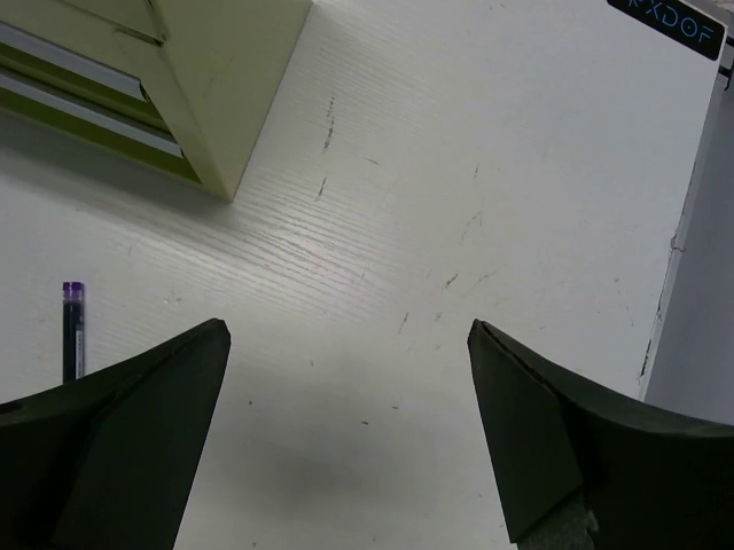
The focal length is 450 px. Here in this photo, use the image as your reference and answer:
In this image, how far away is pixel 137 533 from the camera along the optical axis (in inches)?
3.67

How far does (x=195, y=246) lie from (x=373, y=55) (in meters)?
0.177

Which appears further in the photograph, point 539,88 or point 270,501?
point 539,88

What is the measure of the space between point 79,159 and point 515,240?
28.8cm

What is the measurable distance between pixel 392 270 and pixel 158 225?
15.0cm

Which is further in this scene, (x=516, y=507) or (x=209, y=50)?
(x=209, y=50)

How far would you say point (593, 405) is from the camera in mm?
82

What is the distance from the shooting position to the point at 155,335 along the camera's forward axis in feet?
0.887

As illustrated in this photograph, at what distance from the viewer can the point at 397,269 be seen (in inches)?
11.90

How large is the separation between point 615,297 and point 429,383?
15.8cm

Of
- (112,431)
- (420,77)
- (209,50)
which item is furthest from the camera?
(420,77)

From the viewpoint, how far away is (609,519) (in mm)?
69

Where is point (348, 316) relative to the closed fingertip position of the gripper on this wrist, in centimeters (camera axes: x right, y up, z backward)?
(-0.6, -0.6, -14.4)

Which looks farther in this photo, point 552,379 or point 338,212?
point 338,212

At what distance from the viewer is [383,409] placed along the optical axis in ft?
0.968

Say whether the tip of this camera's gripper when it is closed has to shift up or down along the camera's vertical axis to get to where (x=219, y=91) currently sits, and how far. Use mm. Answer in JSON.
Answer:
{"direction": "up", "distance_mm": 91}

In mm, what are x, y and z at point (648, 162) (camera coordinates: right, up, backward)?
(220, 94, -348)

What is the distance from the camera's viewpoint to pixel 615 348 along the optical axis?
33.2 cm

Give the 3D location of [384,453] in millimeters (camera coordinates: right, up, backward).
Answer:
(11, -112, -294)

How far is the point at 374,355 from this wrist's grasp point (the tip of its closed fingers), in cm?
15.0

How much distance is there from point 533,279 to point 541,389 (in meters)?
0.245

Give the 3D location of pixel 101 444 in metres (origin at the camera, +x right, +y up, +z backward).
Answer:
(-0.048, -0.029, -0.080)

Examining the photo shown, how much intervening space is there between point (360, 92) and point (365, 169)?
5.4 cm

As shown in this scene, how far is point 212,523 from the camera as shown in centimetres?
27.0

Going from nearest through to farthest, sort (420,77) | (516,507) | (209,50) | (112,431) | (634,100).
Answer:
1. (112,431)
2. (516,507)
3. (209,50)
4. (420,77)
5. (634,100)

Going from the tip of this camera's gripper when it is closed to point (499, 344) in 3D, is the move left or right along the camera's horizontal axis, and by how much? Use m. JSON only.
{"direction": "right", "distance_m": 0.043}

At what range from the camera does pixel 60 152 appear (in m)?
0.266
